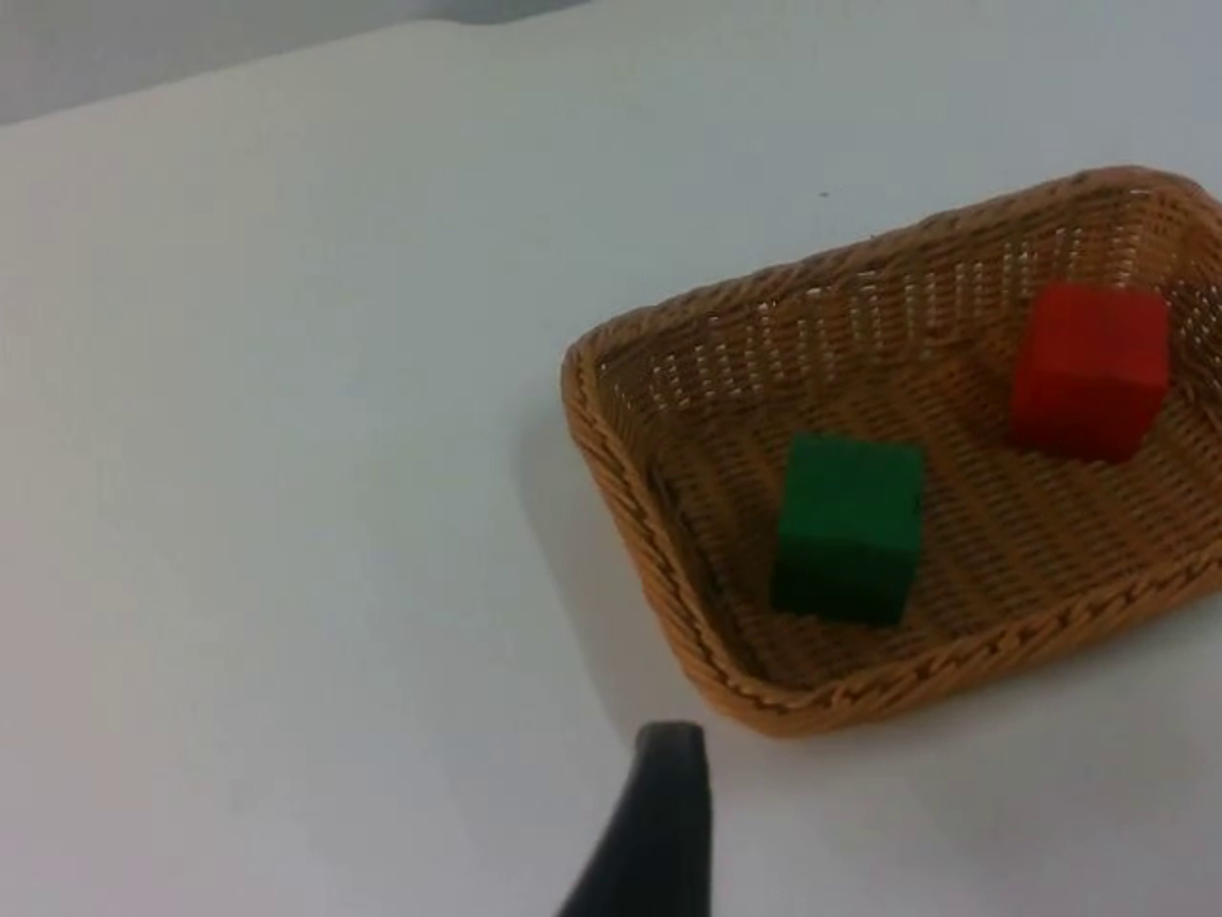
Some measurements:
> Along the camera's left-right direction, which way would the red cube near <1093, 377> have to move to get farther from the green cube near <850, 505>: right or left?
Right
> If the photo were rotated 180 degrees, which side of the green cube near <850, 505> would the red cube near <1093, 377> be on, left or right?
Left
